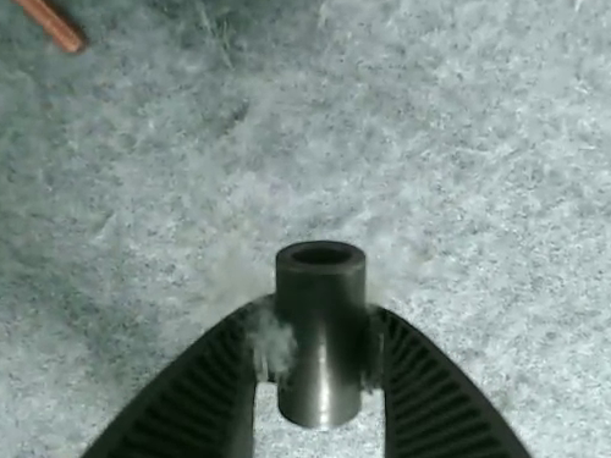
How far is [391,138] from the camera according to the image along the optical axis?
0.22 metres

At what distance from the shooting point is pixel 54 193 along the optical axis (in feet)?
0.73

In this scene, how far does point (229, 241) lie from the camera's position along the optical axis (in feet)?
0.74

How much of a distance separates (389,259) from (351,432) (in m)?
0.08

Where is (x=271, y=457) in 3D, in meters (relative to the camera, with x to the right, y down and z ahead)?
(-0.014, 0.100, 0.248)

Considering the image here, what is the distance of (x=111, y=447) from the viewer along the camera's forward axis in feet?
0.26

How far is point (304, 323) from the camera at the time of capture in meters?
0.10

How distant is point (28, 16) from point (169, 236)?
0.09 metres

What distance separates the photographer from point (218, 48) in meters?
0.21

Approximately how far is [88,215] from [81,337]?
0.05 meters

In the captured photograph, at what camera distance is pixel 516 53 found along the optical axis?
210 millimetres

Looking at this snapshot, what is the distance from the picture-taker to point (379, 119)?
0.21m

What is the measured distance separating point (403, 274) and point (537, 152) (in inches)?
2.93

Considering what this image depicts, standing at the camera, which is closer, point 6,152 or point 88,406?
point 6,152

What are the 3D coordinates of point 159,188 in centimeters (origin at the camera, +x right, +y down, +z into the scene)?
(-5.7, -1.6, 22.1)

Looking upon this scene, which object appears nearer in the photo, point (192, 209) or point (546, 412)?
point (192, 209)

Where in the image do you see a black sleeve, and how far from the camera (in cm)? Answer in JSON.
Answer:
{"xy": [321, 320], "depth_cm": 10.3}
